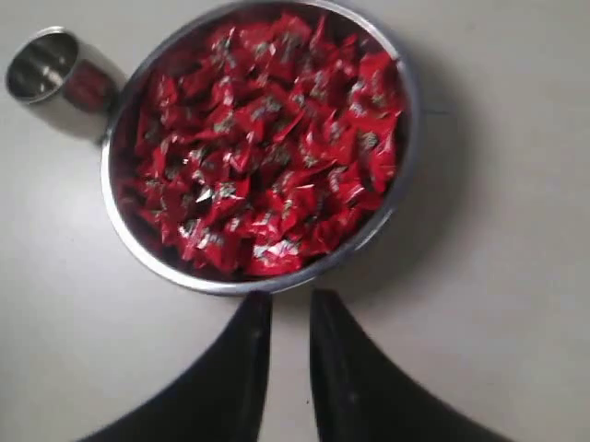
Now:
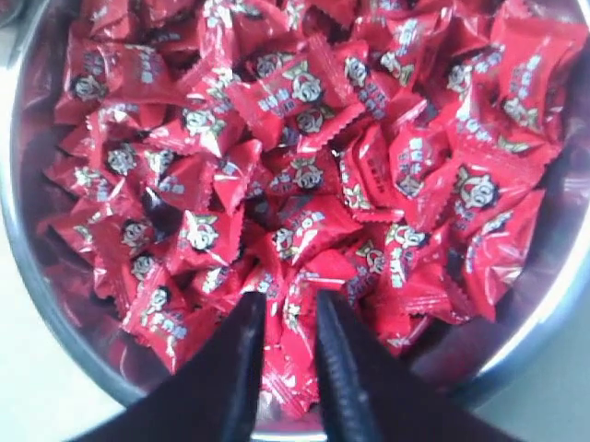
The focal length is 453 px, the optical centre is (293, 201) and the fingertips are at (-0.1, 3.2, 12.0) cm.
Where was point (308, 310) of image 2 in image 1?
[295, 204]
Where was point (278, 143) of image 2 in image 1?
[264, 139]
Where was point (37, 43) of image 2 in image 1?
[119, 125]
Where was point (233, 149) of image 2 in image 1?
[239, 142]
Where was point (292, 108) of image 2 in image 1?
[267, 116]
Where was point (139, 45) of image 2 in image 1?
[182, 106]
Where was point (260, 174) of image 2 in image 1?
[255, 152]
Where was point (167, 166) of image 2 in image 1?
[203, 155]
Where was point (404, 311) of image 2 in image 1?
[342, 204]
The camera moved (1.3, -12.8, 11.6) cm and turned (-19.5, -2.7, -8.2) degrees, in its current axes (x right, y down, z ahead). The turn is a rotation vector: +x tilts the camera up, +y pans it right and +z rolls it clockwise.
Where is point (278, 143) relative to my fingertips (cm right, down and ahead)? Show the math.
Match in image 1: (264, 139)
Lens distortion: small
With the camera's turn undone = (264, 139) rotated by (19.5, 2.7, 8.2) degrees = (306, -34)
Parallax in y = -34 − 143 = -177 px
Pixels from centre = -34 − 201 = -235 px
Depth = (focal length × move down − pixels from centre × move ahead) / parallax = (453 × (-12.8) − (-235) × 11.6) / (-177) = (-5798.4 − (-2726)) / (-177) = -3072.4 / (-177) = 17.4 cm
Right of the camera = (x − centre x) × depth / focal length = (278 − 293) × 17.4 / 453 = -0.6 cm
Down from the camera = (y − centre y) × depth / focal length = (143 − 201) × 17.4 / 453 = -2.2 cm
From the fingertips = (right, down, depth) − fingertips = (-0.6, -2.2, 17.4) − (-0.1, 3.2, 12.0) = (-0.5, -5.4, 5.4) cm
Is that point where the fingertips would close? no
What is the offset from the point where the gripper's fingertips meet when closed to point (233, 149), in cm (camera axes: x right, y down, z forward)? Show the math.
Match in image 1: (239, 142)
Lens distortion: small
With the camera's turn undone = (239, 142) rotated by (19.5, 2.7, 8.2) degrees = (278, -35)
Parallax in y = -35 − 149 = -184 px
Pixels from centre = -35 − 201 = -236 px
Depth = (focal length × move down − pixels from centre × move ahead) / parallax = (453 × (-12.8) − (-236) × 11.6) / (-184) = (-5798.4 − (-2737.6)) / (-184) = -3060.8 / (-184) = 16.6 cm
Right of the camera = (x − centre x) × depth / focal length = (233 − 293) × 16.6 / 453 = -2.2 cm
Down from the camera = (y − centre y) × depth / focal length = (149 − 201) × 16.6 / 453 = -1.9 cm
From the fingertips = (right, down, depth) − fingertips = (-2.2, -1.9, 16.6) − (-0.1, 3.2, 12.0) = (-2.1, -5.1, 4.6) cm
Is that point where the fingertips would close? no
